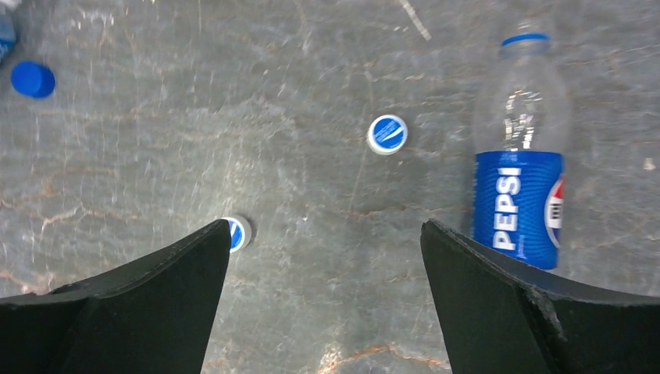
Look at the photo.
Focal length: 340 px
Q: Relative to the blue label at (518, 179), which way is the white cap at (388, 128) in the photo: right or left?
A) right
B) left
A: B
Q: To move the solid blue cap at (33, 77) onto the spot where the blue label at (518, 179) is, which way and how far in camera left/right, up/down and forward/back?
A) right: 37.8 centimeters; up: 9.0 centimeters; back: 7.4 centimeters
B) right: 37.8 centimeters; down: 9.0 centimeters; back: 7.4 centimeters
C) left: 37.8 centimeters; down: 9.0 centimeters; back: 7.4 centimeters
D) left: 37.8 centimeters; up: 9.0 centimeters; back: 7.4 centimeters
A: B
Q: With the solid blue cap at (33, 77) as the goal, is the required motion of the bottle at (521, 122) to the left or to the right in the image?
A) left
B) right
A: A
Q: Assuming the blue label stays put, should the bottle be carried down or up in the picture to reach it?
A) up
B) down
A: B
